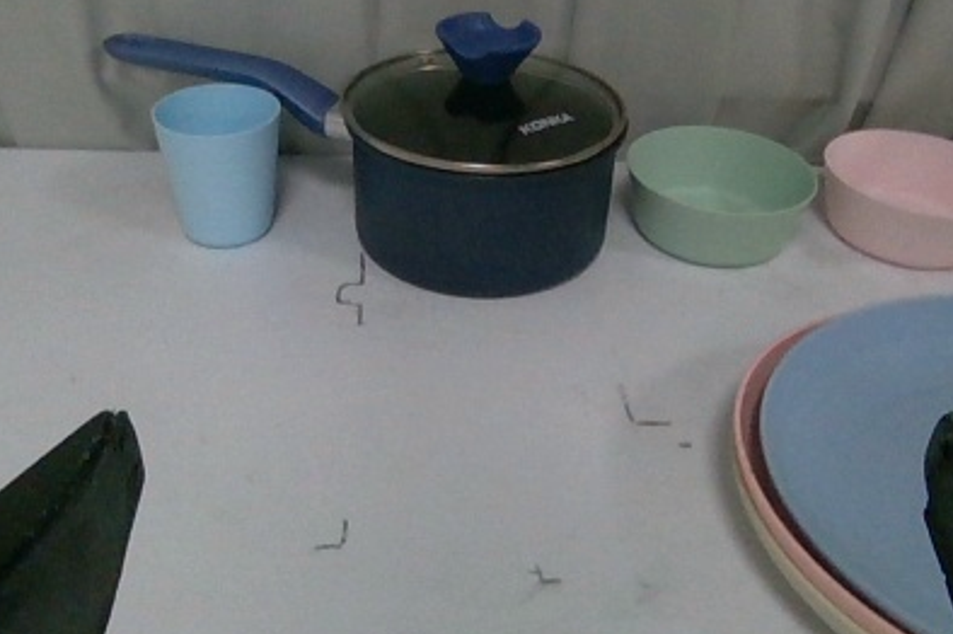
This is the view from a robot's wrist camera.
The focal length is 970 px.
**Question:** The blue cup: how wide? [cm]
**Answer:** Something like 6.4 cm.

**Question:** Let me know the length of the blue cup. [cm]
**Answer:** Roughly 10.0 cm at its longest.

**Question:** How far is the blue cup from where the picture was taken? [cm]
**Answer:** It's 61.0 cm away.

